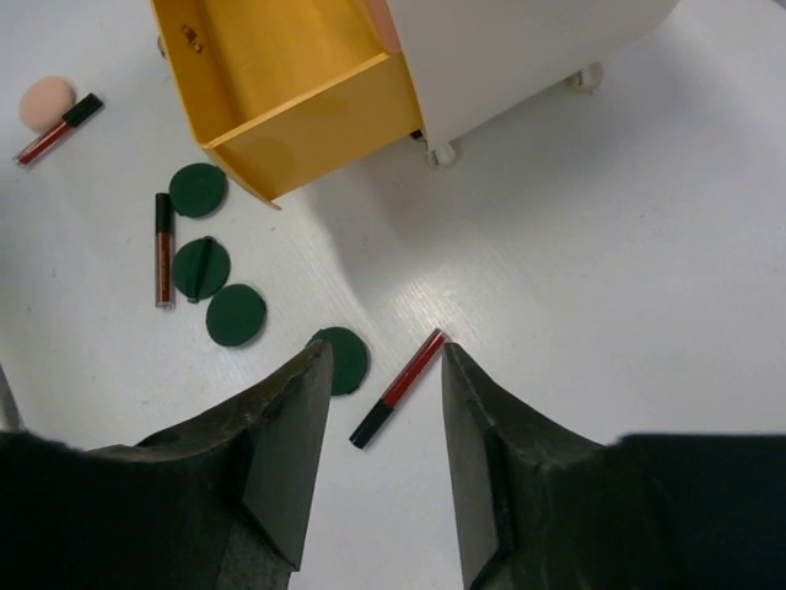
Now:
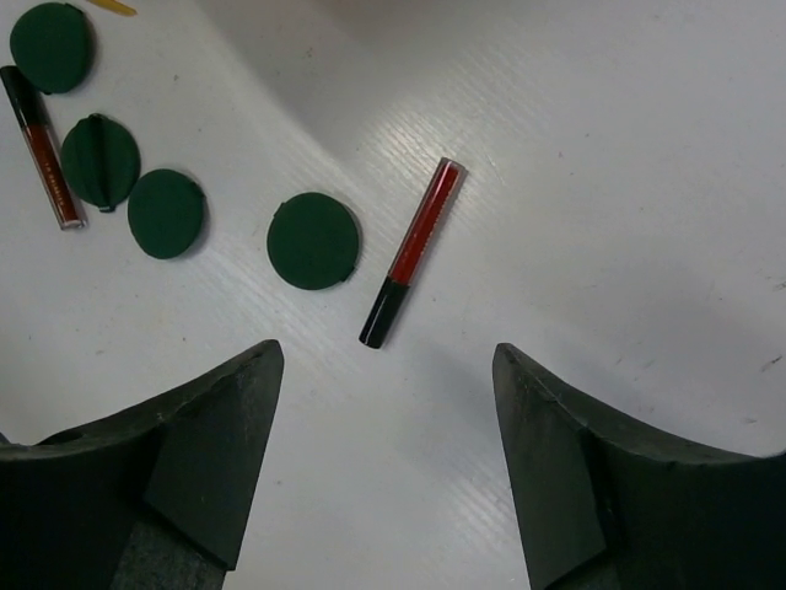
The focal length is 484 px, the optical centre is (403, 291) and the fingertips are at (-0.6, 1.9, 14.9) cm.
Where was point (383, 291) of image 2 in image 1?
[375, 409]
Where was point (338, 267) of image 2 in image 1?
[347, 383]
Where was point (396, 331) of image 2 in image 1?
[377, 439]
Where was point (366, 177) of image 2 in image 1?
[383, 327]
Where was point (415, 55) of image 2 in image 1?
[434, 259]
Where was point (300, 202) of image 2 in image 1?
[333, 331]
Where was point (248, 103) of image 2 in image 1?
[316, 258]
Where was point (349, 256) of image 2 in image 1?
[357, 377]
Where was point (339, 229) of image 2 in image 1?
[355, 357]
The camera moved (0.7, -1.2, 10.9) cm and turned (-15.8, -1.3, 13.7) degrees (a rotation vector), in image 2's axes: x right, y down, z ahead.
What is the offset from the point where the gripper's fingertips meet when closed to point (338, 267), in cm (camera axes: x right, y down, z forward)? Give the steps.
Same point in image 1: (347, 383)
Lens distortion: small
Without the rotation = (347, 383) rotated by (15.8, 1.3, -13.7) degrees = (366, 259)
Shift in x = 366 - 338 = 28 px
Pixels from centre = 366 - 403 = -37 px
Depth = (focal length * move right - pixels from centre * move ahead) / shift = (484 * 0.7 - (-37) * 10.9) / 28 = (338.8 - (-403.3)) / 28 = 742.1 / 28 = 26.5 cm
Right of the camera = (x - centre x) * depth / focal length = (338 - 403) * 26.5 / 484 = -3.6 cm
Down from the camera = (y - centre y) * depth / focal length = (267 - 291) * 26.5 / 484 = -1.3 cm
From the fingertips = (right, down, depth) - fingertips = (-3.6, -1.3, 26.5) - (-0.6, 1.9, 14.9) = (-3.0, -3.2, 11.6) cm
If I closed now, would that point be between the fingertips? no
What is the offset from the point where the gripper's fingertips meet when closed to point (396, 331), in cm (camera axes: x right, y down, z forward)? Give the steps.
Same point in image 1: (377, 439)
Lens distortion: small
Without the rotation = (377, 439) rotated by (15.8, 1.3, -13.7) degrees = (408, 303)
Shift in y = 303 - 331 = -28 px
Pixels from centre = 303 - 291 = 12 px
Depth = (focal length * move down - pixels from centre * move ahead) / shift = (484 * (-1.2) - 12 * 10.9) / (-28) = (-580.8 - 130.8) / (-28) = -711.6 / (-28) = 25.4 cm
Right of the camera = (x - centre x) * depth / focal length = (396 - 403) * 25.4 / 484 = -0.4 cm
Down from the camera = (y - centre y) * depth / focal length = (331 - 291) * 25.4 / 484 = 2.1 cm
From the fingertips = (right, down, depth) - fingertips = (-0.4, 2.1, 25.4) - (-0.6, 1.9, 14.9) = (0.2, 0.2, 10.5) cm
If I closed now, would that point be between the fingertips? no
